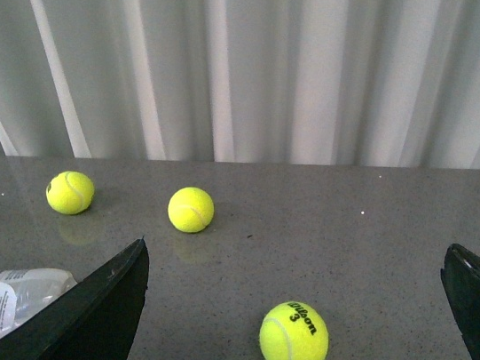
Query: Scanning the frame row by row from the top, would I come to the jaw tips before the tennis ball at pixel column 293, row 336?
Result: Yes.
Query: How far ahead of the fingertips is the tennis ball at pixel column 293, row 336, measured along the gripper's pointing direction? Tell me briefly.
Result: 12.6 cm.
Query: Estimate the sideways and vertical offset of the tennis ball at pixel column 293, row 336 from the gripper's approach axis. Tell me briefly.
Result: You'd move 2.1 cm to the right and 21.8 cm down.
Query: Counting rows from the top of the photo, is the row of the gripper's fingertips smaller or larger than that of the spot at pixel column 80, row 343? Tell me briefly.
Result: The row number is smaller for the gripper's fingertips.
